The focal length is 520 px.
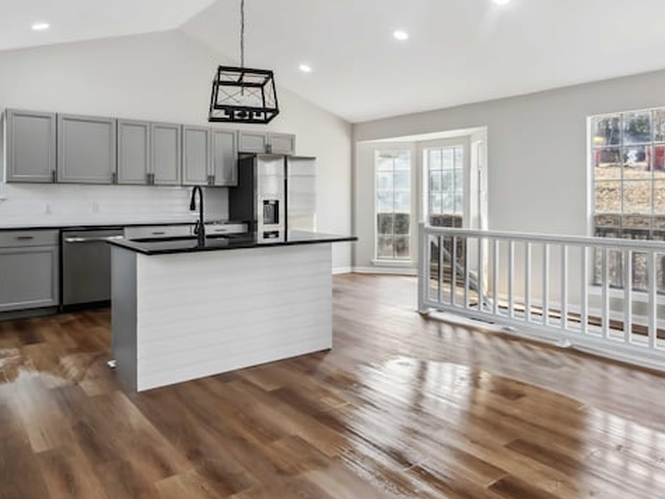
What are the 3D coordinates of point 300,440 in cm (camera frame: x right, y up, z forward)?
(-16, -94, 263)

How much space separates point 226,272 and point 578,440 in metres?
2.38

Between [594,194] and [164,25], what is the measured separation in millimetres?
5233

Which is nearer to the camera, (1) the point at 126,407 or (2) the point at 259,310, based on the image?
(1) the point at 126,407

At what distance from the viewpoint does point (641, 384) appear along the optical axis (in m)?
3.30

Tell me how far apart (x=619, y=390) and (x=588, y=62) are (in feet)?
10.6

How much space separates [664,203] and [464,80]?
98.2 inches

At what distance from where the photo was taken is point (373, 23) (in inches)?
207

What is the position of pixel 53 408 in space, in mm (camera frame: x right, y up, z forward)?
(-1582, -901, 3079)

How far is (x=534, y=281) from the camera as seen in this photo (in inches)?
235

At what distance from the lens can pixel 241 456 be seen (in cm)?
249

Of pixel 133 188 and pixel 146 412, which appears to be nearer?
pixel 146 412

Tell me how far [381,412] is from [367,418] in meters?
0.11

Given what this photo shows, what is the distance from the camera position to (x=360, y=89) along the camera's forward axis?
7.02 meters

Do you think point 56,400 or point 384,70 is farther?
point 384,70

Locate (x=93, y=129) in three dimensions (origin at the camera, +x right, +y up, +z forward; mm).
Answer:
(-2607, 1311, 5781)

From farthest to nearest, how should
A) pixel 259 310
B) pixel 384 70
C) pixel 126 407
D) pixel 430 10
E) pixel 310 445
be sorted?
pixel 384 70 → pixel 430 10 → pixel 259 310 → pixel 126 407 → pixel 310 445

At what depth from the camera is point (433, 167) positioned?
7965 mm

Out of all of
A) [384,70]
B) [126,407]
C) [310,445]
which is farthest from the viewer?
[384,70]

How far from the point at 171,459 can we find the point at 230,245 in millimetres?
1442

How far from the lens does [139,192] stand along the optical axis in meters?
6.44

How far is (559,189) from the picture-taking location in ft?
18.4

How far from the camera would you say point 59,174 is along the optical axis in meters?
5.59
